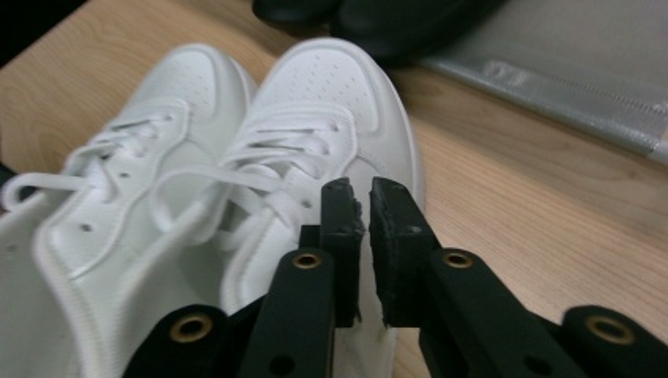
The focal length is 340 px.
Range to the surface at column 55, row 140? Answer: 32.1 cm
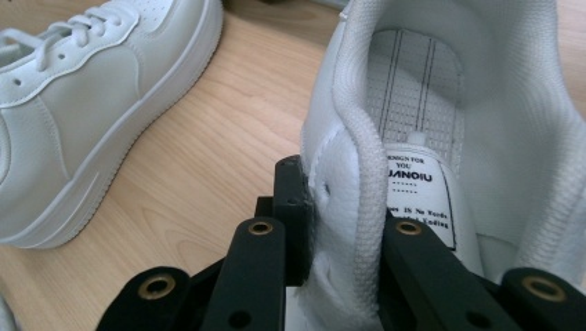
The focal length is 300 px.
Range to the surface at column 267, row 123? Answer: 24.2 cm
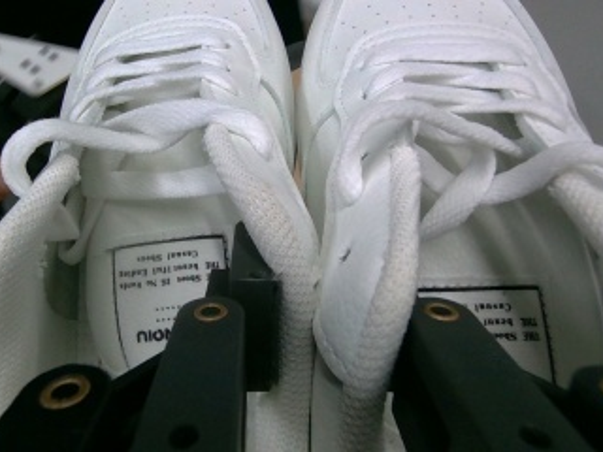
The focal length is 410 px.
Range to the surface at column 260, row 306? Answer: 7.9 cm
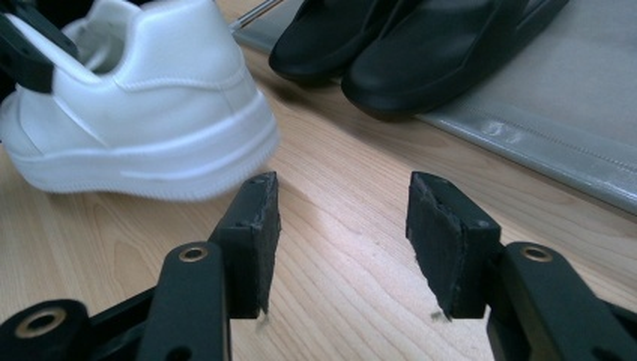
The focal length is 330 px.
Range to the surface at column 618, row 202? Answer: 18.3 cm
